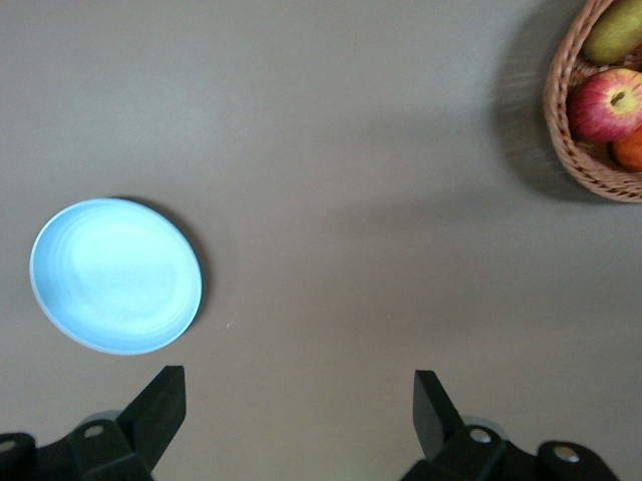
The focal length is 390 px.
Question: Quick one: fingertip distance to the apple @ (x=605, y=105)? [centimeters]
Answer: Around 41.6 centimeters.

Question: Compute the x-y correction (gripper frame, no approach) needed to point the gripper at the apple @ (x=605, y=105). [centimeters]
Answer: 29.0 centimeters right and 18.1 centimeters up.

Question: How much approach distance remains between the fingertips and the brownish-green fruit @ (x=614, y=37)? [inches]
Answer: Around 9.1 inches.

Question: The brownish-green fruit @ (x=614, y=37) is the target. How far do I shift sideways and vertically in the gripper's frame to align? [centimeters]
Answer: 29.0 centimeters right and 24.3 centimeters up.

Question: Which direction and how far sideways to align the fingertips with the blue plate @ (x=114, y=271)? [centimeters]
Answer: 24.9 centimeters left.

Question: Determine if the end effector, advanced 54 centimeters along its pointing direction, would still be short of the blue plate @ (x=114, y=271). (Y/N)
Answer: N.

